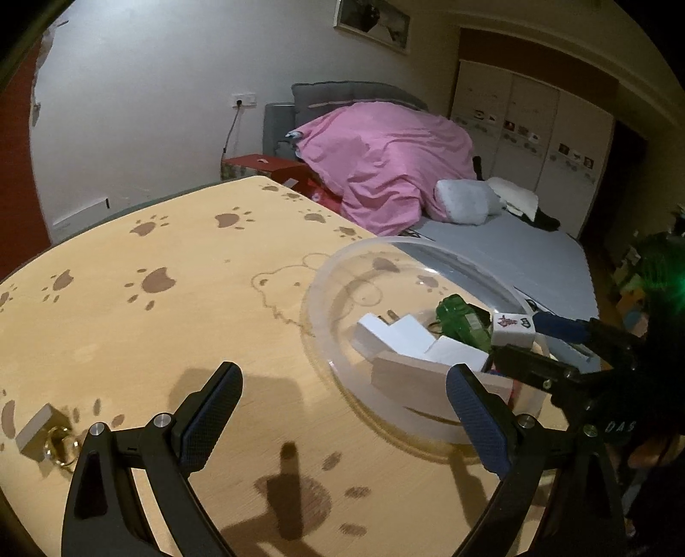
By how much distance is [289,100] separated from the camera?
1.49m

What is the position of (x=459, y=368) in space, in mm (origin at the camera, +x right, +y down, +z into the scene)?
(50, 33, 103)

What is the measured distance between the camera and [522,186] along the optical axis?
2.70m

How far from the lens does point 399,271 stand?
301mm

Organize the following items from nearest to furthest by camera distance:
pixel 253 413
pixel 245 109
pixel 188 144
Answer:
pixel 253 413, pixel 188 144, pixel 245 109

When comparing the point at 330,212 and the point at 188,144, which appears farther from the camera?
the point at 188,144

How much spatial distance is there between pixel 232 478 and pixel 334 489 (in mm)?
61

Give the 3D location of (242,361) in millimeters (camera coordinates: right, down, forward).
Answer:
(-75, 52, 182)

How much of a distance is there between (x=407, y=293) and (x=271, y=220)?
210 mm

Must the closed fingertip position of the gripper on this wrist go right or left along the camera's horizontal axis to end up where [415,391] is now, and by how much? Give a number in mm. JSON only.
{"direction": "right", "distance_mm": 46}

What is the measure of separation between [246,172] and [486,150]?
10.595ft

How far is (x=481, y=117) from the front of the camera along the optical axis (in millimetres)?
2698

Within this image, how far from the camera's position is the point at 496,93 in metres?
2.37

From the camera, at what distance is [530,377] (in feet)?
0.37

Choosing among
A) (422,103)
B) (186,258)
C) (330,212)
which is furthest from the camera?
(422,103)

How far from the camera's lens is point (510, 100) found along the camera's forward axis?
227.6 cm

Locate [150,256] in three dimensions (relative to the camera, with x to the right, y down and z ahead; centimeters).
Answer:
(-22.9, -4.1, 25.1)

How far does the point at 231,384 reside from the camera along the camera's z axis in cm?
10.0

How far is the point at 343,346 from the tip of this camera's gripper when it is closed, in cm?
8.0

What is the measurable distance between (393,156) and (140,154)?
1.38 metres

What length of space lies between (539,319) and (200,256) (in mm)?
349

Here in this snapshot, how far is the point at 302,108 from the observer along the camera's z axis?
4.593ft

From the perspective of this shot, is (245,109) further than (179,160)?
Yes

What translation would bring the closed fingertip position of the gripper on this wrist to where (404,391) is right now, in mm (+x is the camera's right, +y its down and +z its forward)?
(40, 30, 30)

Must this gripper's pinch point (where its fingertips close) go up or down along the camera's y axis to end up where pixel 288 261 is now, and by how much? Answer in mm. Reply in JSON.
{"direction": "up", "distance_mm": 67}

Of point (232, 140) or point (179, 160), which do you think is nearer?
point (179, 160)

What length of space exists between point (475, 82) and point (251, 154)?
10.832 feet
